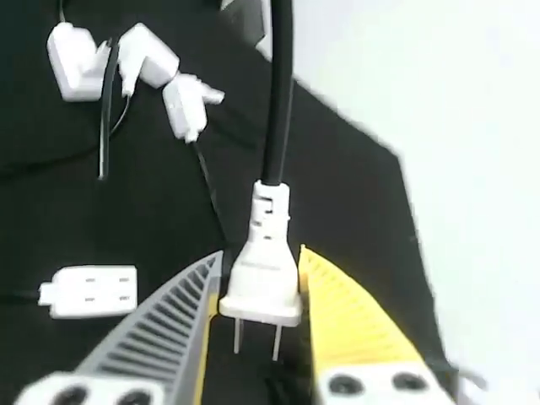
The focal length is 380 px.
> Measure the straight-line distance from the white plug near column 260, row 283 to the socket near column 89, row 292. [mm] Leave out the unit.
180
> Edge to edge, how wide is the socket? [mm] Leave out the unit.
33
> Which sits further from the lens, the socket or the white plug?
socket
